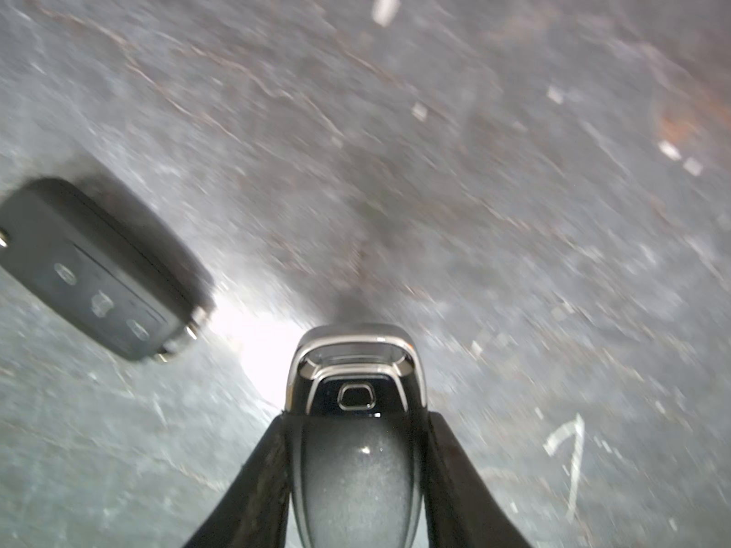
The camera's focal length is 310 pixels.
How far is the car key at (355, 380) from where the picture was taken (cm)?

Approximately 8.0 cm.

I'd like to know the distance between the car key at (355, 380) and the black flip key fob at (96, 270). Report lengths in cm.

Approximately 9.1 cm.

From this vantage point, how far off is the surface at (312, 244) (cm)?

Approximately 12.1 cm.

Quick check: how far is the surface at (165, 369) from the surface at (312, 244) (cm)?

Approximately 8.0 cm.

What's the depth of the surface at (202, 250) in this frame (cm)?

Approximately 11.6 cm.

